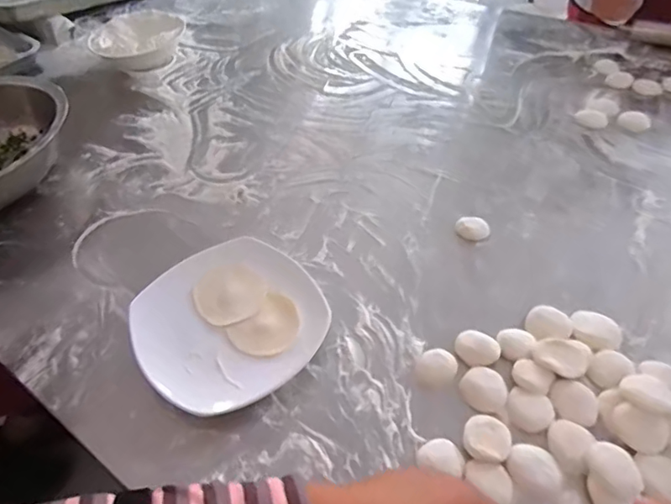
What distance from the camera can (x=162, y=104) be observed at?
81.0cm

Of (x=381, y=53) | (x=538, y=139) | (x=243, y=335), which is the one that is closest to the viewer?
(x=243, y=335)

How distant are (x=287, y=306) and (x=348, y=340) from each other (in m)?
0.067

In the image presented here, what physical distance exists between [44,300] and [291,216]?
295 mm

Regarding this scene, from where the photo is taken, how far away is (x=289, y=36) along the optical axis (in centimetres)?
95.4

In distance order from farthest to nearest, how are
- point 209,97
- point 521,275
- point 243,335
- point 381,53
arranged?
1. point 381,53
2. point 209,97
3. point 521,275
4. point 243,335

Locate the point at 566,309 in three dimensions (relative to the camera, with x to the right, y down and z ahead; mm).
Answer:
(220, 52, 539)

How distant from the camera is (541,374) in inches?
18.96

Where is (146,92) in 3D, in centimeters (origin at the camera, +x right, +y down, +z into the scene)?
(-32.1, -27.1, 83.7)

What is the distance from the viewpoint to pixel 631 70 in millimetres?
833

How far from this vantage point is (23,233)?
2.087 feet

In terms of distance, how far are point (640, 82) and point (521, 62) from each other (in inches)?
6.67

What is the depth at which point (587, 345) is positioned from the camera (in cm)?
50.7

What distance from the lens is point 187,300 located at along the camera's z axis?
1.749ft

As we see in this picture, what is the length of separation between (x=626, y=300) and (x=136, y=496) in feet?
1.543

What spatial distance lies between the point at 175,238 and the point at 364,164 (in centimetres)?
26.4

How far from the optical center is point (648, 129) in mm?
726

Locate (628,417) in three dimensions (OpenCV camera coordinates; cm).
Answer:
(22.8, 12.6, 45.4)

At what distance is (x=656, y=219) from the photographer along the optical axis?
2.030 feet

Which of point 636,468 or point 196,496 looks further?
point 636,468

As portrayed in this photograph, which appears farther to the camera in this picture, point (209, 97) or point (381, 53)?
point (381, 53)

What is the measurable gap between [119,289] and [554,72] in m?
0.723

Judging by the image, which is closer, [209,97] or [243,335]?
[243,335]
